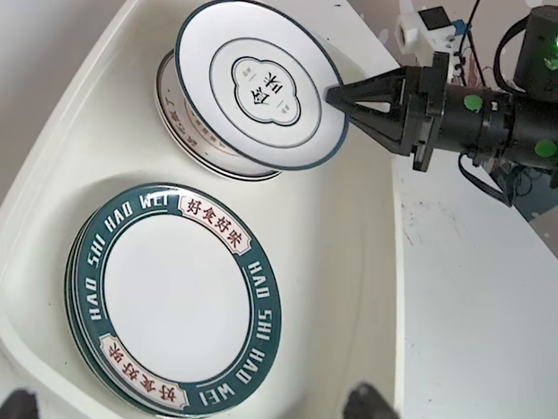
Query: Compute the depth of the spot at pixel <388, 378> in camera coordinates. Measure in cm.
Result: About 47.8cm
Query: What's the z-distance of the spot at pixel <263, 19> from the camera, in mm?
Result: About 528mm
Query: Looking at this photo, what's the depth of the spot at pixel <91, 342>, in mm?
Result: About 388mm
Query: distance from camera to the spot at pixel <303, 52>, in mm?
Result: About 542mm
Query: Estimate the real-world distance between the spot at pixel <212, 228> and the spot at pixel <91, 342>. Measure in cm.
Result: About 15.4cm
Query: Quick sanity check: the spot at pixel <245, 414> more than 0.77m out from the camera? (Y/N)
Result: N
